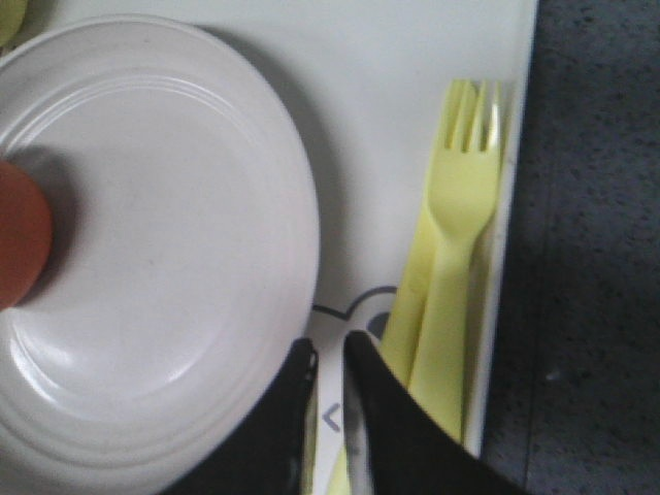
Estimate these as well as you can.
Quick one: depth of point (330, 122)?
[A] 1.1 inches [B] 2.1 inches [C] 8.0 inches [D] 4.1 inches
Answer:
C
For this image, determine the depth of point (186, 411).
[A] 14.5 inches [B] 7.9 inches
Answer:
B
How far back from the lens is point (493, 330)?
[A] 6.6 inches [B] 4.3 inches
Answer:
A
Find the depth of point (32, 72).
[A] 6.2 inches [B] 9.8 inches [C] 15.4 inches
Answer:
B
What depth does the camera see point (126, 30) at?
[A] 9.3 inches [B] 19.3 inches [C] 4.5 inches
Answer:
A
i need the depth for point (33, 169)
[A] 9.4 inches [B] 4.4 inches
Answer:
A
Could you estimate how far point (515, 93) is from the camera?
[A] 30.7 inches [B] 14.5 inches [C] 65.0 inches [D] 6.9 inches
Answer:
D
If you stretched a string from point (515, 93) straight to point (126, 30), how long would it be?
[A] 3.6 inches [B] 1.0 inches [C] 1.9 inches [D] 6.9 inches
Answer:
D
